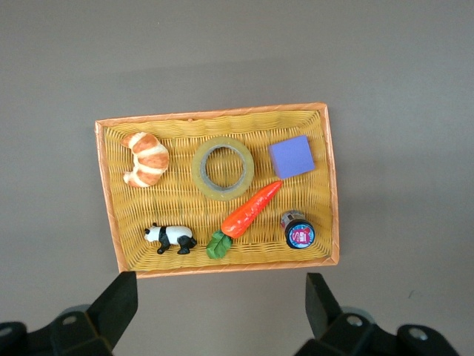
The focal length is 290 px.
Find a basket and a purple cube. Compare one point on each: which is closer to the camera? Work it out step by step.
Basket: pixel (173, 202), depth ≈ 55.6 cm
Purple cube: pixel (290, 155), depth ≈ 48.3 cm
Comparison: 48.3 < 55.6
Answer: purple cube
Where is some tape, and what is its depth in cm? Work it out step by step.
Location: (212, 190)
Edges: (223, 136), (223, 200)
Apparent span = 200 − 136 = 64 px
Physical span ≈ 11.1 cm
Distance = focal length × physical span ÷ apparent span = 290 × 11.1 ÷ 64 = 50.3 cm
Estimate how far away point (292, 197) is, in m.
0.554
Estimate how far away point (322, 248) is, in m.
0.524
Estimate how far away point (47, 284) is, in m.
0.580
